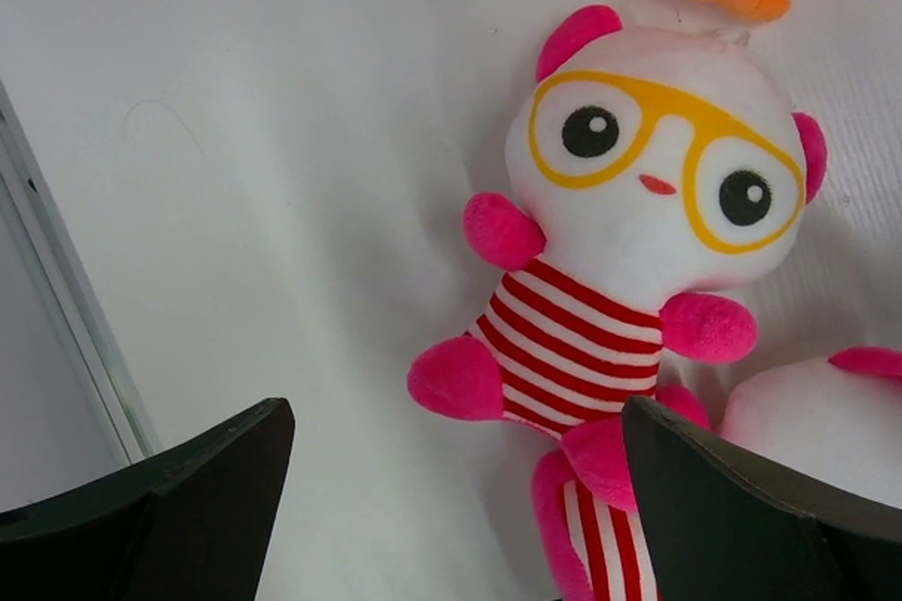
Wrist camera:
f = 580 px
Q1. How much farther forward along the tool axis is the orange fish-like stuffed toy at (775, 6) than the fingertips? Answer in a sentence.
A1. The along-axis distance from the fingertips to the orange fish-like stuffed toy at (775, 6) works out to 0.190 m.

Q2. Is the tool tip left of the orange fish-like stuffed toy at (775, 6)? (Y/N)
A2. Y

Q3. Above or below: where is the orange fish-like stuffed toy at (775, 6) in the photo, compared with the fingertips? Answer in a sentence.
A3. In the photo, the orange fish-like stuffed toy at (775, 6) is above the fingertips.

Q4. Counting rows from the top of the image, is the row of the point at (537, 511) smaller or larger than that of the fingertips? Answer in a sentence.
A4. The row number is larger for the point at (537, 511).

